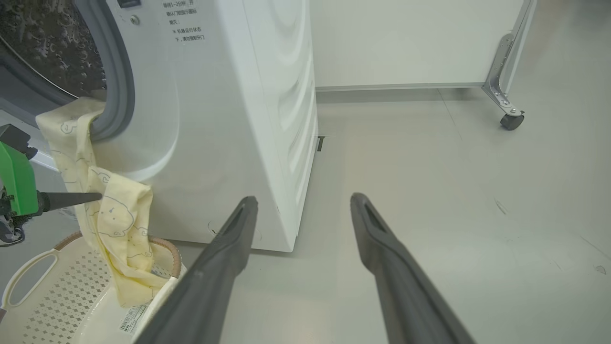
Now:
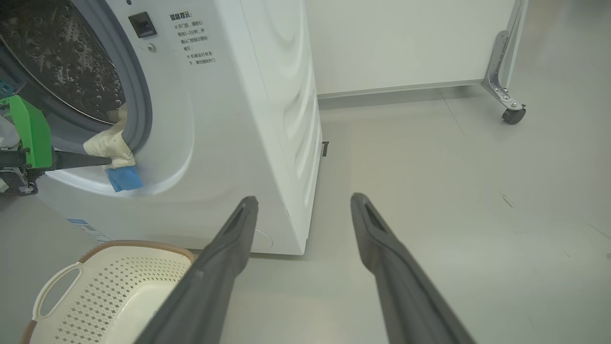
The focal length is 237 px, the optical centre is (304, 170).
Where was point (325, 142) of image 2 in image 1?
[321, 137]
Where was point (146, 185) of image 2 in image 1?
[125, 172]
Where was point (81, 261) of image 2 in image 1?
[57, 247]
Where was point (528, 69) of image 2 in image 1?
[528, 75]
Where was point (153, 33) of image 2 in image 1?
[137, 3]
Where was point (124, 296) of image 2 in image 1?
[102, 286]
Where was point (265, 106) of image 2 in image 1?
[259, 93]
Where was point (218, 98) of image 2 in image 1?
[207, 81]
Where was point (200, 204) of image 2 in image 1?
[185, 195]
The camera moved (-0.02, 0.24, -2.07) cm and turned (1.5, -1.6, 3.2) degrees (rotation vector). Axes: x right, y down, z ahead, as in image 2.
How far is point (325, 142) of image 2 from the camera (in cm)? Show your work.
Match in image 1: (321, 137)
Lens distortion: small
Without the rotation = (321, 137) rotated by (-1.5, 1.6, -3.2) degrees = (326, 142)
Parallax in x = 326 − 325 = 1 px, too small to triangulate
Depth ≈ 82.1 cm
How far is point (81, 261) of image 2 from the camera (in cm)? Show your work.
Match in image 1: (57, 247)
Lens distortion: too large to triangulate
Depth ≈ 44.0 cm
